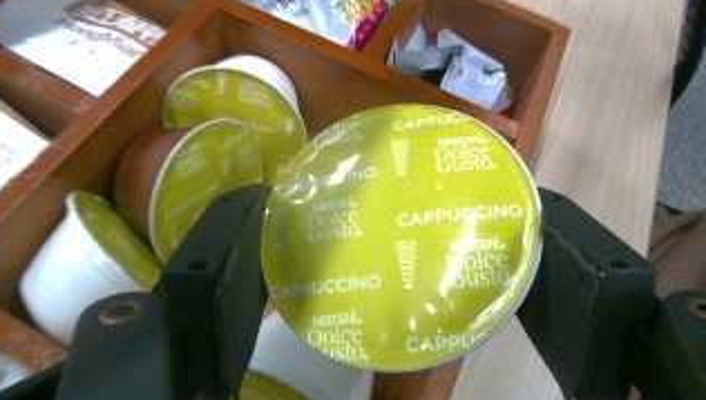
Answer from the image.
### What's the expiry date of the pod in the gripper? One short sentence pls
I can't tell its expiry date from this photo.

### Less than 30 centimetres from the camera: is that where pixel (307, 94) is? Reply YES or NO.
YES

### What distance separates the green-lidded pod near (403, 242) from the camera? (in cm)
around 8.0 centimetres

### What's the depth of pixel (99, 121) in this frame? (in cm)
around 14.7 centimetres

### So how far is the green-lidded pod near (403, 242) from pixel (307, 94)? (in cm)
around 12.6 centimetres

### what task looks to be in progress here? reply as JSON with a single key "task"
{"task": "picking up or placing a coffee pod at a divided wooden box"}

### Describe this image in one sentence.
A black two-fingered gripper holds a Nescafé Dolce Gusto cappuccino pod with a green lid above a divided wooden box containing more pods and some packets.

